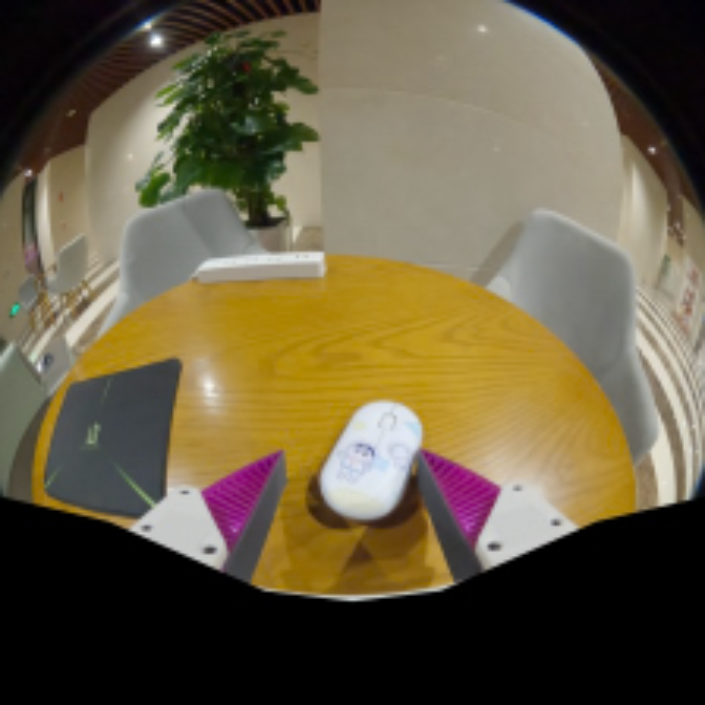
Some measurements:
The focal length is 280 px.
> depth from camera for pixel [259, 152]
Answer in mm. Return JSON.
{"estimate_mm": 956}
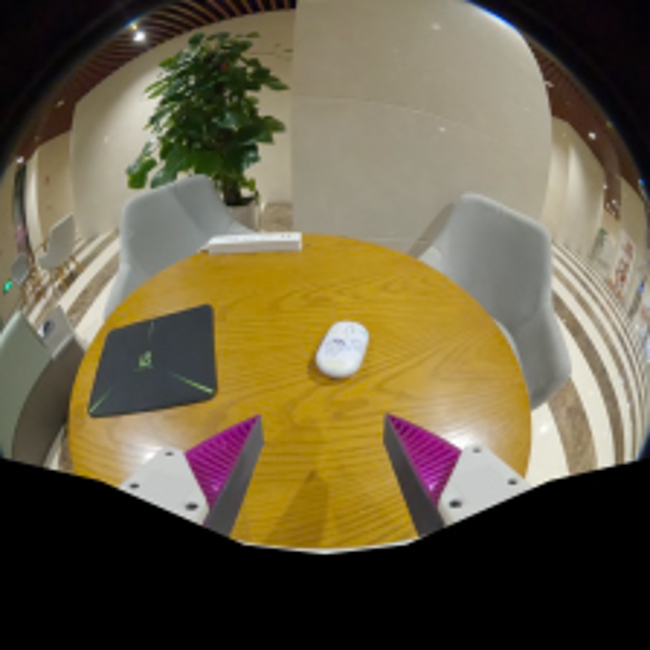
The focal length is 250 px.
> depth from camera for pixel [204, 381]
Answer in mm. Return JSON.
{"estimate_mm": 311}
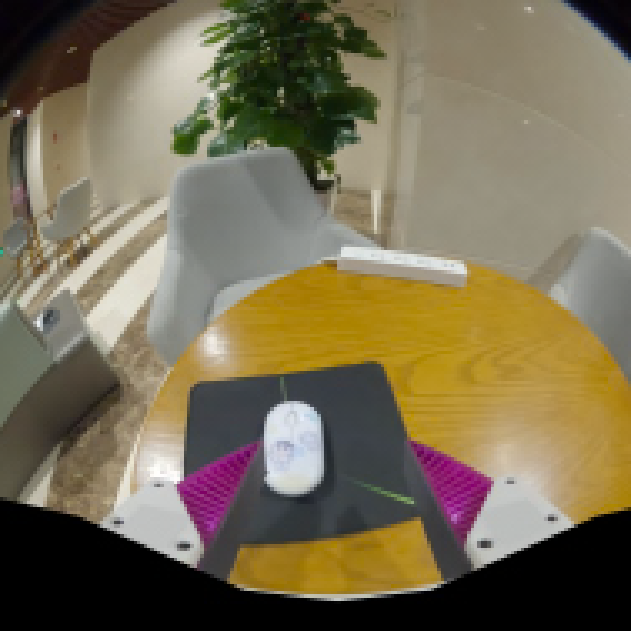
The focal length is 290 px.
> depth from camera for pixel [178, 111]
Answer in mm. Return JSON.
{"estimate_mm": 2735}
